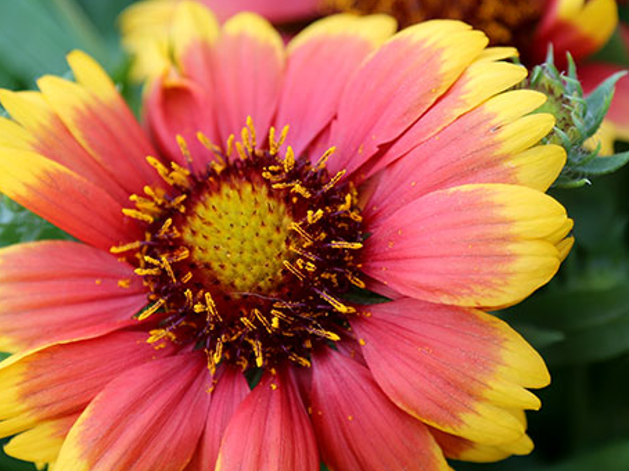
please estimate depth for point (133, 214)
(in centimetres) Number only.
20
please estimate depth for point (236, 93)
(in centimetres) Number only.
21
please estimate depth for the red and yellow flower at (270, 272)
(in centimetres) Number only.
19
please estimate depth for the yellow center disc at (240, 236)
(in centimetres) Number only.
20
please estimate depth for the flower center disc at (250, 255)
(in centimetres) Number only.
19
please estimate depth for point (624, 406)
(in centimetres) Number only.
23
